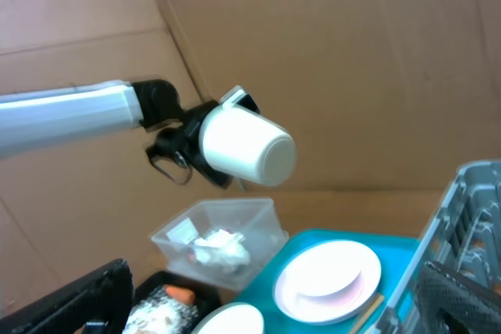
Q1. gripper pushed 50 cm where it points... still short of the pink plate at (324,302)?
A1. No.

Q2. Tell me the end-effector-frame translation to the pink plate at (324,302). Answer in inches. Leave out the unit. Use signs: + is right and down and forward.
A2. +3.0, +12.4, +10.4

